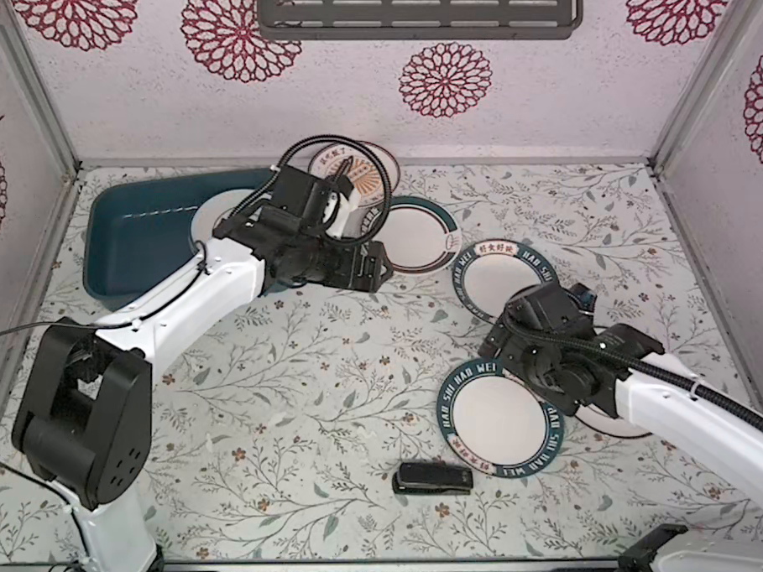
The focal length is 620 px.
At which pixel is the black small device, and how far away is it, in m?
(416, 477), 0.858 m
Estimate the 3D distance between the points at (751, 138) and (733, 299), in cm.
28.0
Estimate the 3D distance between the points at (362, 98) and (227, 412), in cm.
61.7
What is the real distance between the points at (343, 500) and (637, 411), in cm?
43.1
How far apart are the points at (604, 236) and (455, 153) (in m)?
0.33
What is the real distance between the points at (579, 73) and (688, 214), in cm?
36.2
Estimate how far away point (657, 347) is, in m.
0.59
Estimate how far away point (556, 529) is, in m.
0.81
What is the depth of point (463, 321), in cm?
101.3
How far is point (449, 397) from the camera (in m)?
0.92
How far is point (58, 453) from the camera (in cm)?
48.1
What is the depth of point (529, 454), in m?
0.87
